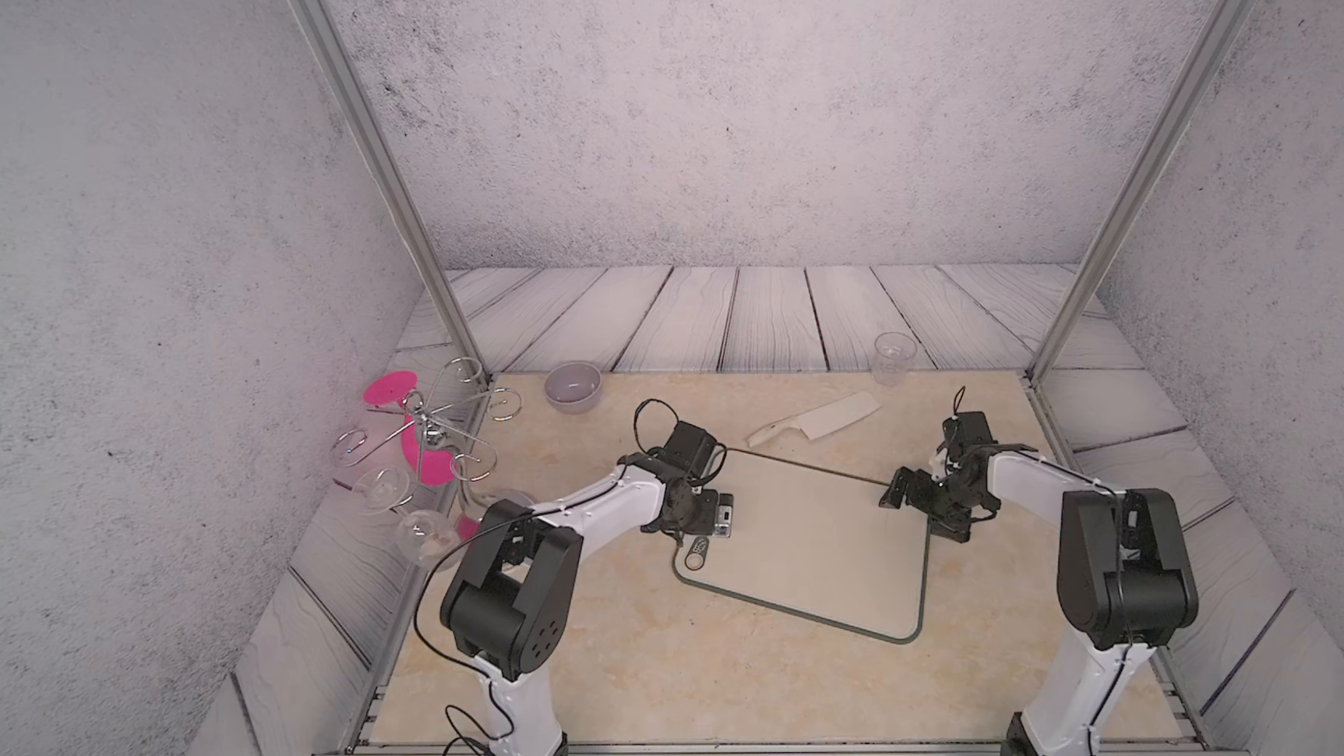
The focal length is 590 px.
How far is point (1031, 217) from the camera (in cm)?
101.2
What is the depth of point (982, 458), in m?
0.742
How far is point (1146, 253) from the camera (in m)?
0.957
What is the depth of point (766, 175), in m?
0.954
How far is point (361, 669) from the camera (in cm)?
88.4
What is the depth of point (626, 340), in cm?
121.1
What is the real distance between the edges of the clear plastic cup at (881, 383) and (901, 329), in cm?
11.4
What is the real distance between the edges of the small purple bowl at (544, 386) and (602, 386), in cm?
11.4
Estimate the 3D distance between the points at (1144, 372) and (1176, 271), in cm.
16.4
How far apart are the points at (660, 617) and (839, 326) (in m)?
0.654
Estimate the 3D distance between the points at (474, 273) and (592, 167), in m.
0.319
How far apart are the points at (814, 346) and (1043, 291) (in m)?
0.445
